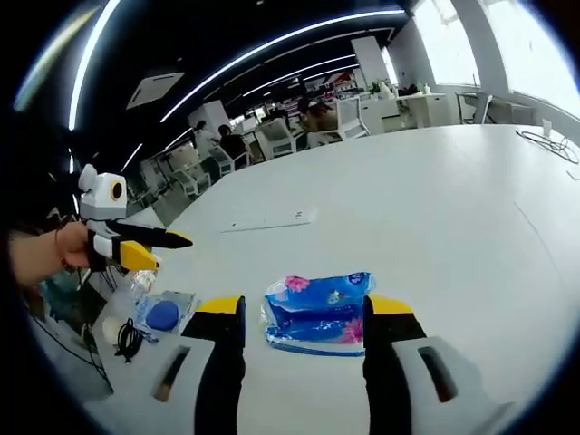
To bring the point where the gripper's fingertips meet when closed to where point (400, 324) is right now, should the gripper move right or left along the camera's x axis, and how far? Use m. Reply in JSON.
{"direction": "right", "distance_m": 0.037}

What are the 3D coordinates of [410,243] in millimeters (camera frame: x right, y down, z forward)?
(170, 48, 256)

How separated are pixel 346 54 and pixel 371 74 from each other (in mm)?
942

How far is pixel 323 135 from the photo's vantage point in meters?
2.299

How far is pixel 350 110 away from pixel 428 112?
1.427m

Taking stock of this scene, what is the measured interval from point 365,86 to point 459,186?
578.2cm

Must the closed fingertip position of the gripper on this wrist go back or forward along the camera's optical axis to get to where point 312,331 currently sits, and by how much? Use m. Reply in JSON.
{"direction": "forward", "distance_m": 0.061}

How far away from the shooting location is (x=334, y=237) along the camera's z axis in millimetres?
333

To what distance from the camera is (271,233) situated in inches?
16.44

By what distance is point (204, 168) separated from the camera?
3.207m

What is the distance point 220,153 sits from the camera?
9.370ft

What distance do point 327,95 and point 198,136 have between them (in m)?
3.783

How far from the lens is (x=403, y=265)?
0.758ft

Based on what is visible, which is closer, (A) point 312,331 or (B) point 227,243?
(A) point 312,331

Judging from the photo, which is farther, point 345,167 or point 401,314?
point 345,167

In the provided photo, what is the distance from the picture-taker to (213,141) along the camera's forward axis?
3085 millimetres

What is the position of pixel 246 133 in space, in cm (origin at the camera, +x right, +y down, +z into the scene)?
(-101.2, -151.9, 340.6)

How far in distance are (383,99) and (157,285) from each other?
3.352m

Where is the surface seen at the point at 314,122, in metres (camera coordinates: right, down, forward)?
(0.204, -1.156, 2.293)

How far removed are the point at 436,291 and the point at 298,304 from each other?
0.173 meters

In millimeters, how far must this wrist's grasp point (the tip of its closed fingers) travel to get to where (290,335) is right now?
116

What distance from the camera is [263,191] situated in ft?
2.144

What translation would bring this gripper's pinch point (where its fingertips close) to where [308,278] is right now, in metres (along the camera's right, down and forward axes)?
(0.003, 0.045, 0.149)

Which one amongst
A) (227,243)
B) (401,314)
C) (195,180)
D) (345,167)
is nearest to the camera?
(401,314)

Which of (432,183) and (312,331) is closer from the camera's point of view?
(312,331)

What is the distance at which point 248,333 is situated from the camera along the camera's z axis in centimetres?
22.1

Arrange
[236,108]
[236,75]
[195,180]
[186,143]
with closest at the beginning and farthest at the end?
[195,180], [236,108], [236,75], [186,143]
